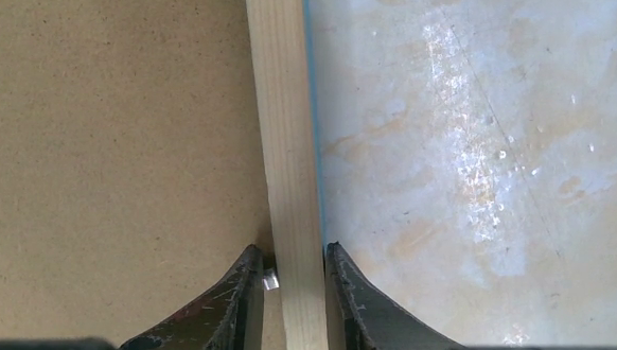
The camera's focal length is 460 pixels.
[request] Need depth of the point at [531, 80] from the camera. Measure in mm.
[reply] 140 mm.
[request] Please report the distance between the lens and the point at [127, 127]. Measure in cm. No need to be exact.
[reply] 15 cm.
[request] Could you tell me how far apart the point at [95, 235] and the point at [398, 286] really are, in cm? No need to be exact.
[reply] 11 cm.
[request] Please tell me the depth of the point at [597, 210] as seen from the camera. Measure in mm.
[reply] 150 mm.
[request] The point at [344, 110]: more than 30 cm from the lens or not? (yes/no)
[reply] No.
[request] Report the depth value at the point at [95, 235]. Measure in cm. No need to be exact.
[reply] 16 cm.
